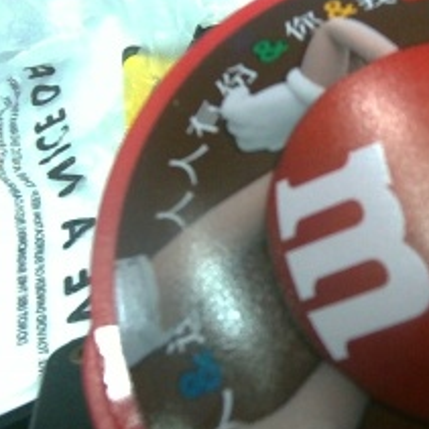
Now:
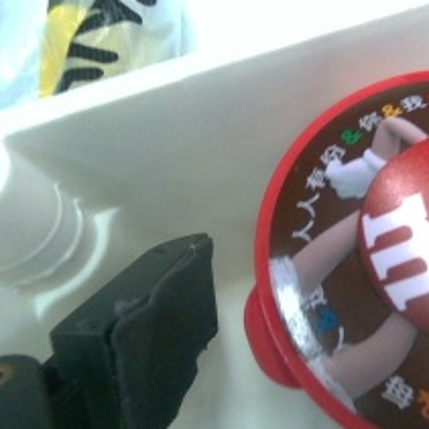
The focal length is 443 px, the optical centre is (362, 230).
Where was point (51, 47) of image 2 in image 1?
[129, 90]
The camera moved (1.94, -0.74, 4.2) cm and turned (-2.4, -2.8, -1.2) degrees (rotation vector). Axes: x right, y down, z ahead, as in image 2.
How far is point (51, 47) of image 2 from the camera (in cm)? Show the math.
Same point in image 1: (129, 90)
Lens distortion: small
With the camera's turn undone = (129, 90) rotated by (2.4, 2.8, 1.2) degrees = (156, 68)
Disparity in x = 156 − 51 = 105 px
Pixels from centre = 156 − 362 = -206 px
Depth = (focal length × move right − pixels from centre × move ahead) ÷ disparity = (443 × 1.94 − (-206) × 4.2) ÷ 105 = (859.42 − (-865.2)) ÷ 105 = 1724.62 ÷ 105 = 16.4 cm
